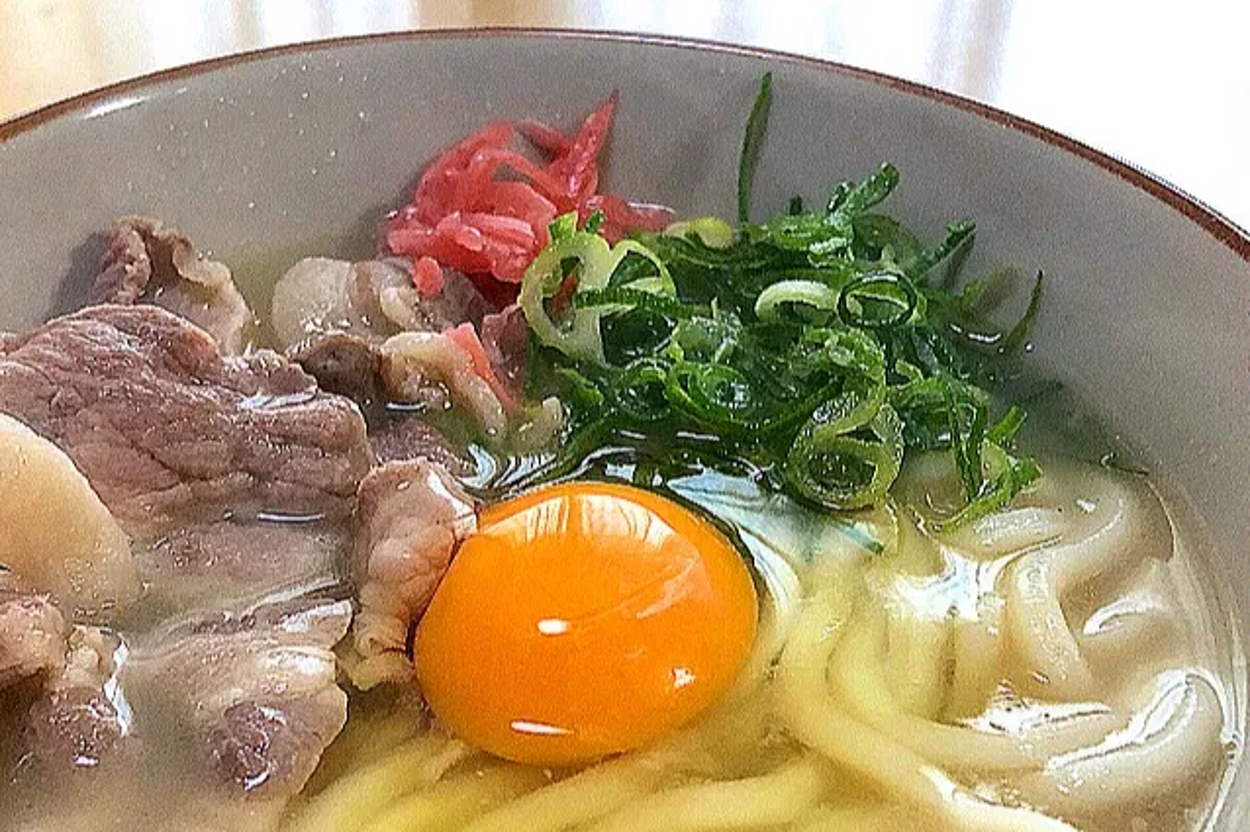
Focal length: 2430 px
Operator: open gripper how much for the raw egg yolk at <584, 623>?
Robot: about 4.0 cm
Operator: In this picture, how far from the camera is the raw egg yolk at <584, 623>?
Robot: about 27.8 cm
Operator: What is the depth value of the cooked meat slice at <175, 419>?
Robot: about 29.6 cm
